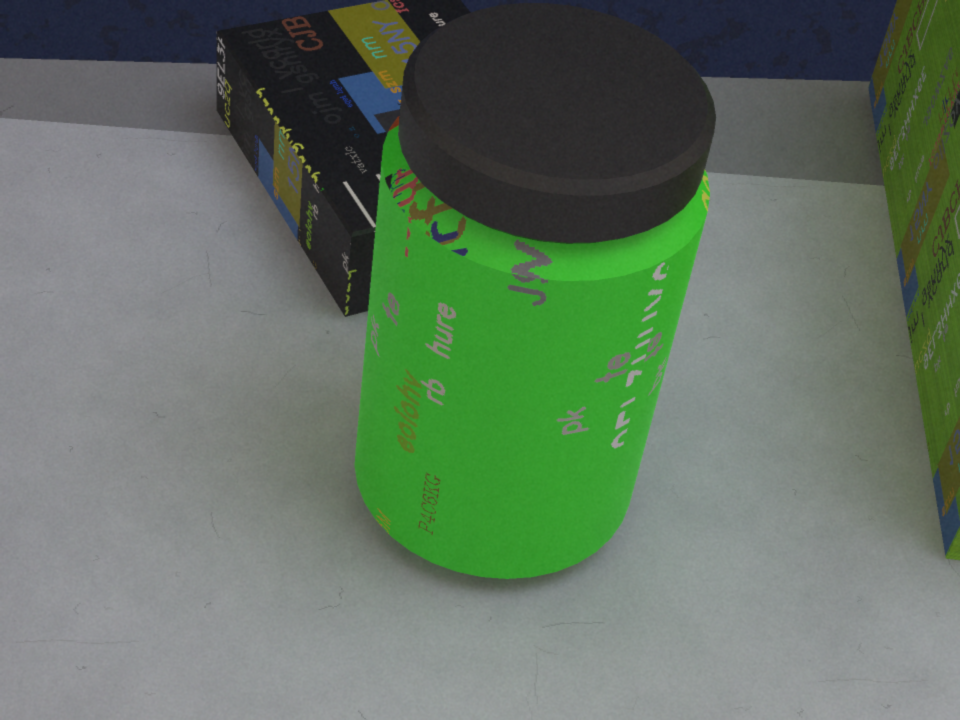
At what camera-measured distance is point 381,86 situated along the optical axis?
0.46m

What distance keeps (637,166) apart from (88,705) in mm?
155

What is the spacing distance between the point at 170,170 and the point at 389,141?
0.15 meters

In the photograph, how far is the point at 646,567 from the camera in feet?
1.27

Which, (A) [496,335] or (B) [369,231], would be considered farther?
(B) [369,231]

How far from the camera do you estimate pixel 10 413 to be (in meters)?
0.40

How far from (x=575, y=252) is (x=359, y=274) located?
12.3 centimetres

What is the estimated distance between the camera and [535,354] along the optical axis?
324 mm

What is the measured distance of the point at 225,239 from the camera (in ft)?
1.48

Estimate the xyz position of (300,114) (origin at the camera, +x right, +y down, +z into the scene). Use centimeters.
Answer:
(-4.7, -6.4, 44.5)

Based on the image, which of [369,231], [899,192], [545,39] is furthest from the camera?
[899,192]

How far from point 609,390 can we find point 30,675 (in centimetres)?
13.2

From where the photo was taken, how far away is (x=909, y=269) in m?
0.46

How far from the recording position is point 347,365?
422mm

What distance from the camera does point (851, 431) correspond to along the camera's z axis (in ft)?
1.40

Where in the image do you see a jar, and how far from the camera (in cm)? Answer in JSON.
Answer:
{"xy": [527, 283], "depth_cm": 31.2}

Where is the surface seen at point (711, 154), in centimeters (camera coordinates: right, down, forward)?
(6.8, -6.1, 50.3)

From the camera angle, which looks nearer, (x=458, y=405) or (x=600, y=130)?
(x=600, y=130)
